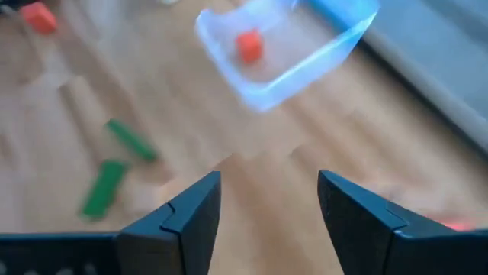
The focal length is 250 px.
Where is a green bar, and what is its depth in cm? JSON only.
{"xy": [136, 143], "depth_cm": 33.2}
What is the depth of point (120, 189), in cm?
32.5
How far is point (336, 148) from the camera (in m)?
0.329
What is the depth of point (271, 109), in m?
0.354
